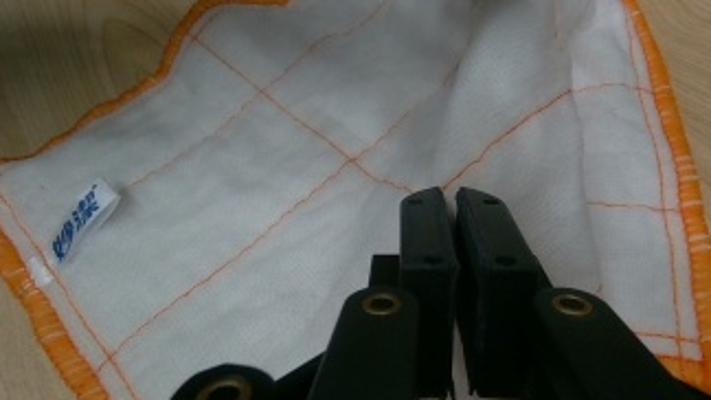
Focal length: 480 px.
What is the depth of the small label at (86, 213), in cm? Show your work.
True span ~ 2.4 cm
Endpoints: (53, 249), (109, 190)
Apparent span = sqrt((109 - 53)**2 + (249 - 190)**2) = 81 px
Depth = focal length * true span / apparent span = 480 * 2.4 / 81 = 14.2 cm
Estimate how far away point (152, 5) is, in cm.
20.4
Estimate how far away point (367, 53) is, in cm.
17.6
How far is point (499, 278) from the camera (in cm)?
7.4
